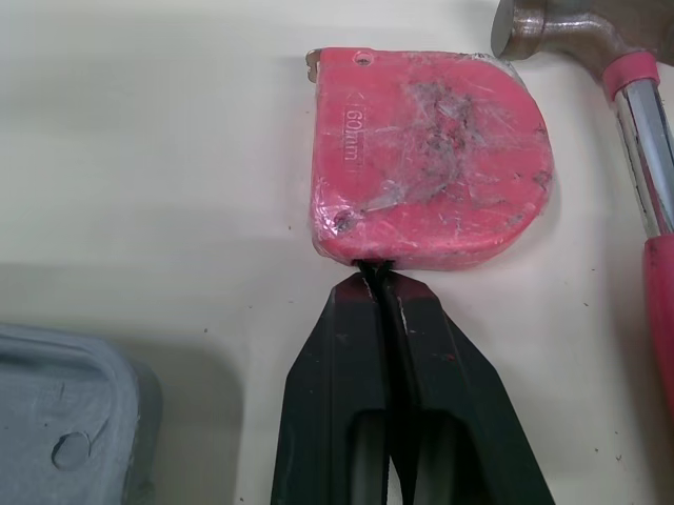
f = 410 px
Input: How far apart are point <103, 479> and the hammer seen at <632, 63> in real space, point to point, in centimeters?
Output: 15.2
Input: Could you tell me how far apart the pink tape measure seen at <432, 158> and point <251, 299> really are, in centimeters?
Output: 5.2
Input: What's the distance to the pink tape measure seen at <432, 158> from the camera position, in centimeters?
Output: 9.3
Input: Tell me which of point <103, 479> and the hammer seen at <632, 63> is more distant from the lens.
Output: hammer seen at <632, 63>
